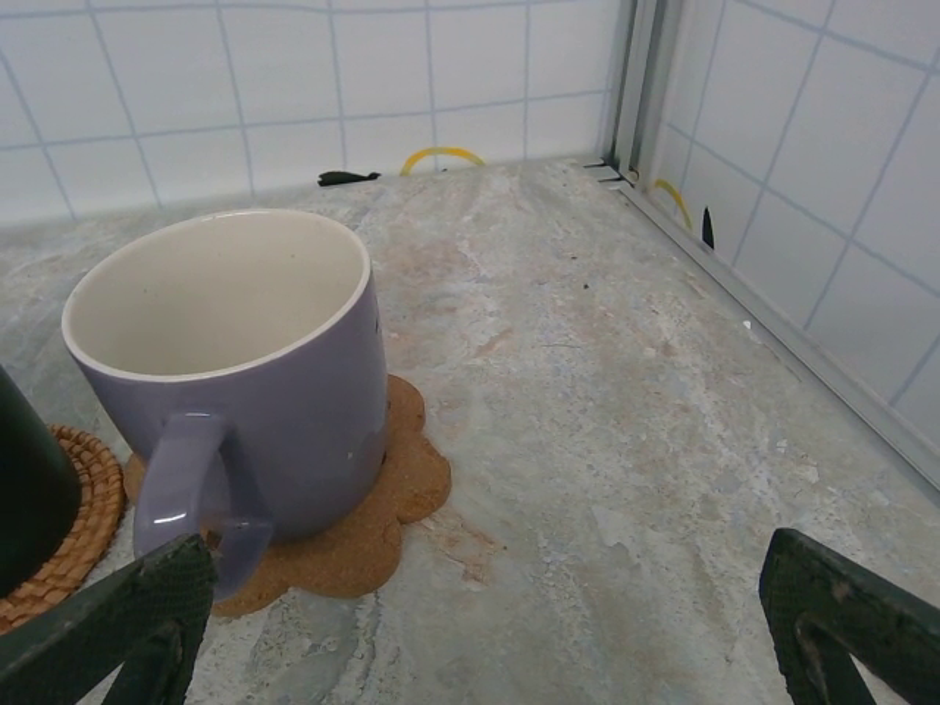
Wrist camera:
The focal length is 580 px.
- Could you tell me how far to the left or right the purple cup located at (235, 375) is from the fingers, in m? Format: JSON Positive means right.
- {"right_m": -0.061}
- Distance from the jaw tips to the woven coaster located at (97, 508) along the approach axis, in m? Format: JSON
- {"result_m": 0.093}
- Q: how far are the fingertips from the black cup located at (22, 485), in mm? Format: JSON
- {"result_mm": 172}
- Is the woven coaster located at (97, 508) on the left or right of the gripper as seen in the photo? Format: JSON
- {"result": "left"}
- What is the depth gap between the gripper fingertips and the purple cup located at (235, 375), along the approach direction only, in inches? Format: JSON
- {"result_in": 2.1}
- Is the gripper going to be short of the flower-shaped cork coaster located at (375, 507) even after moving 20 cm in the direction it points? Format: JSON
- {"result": false}
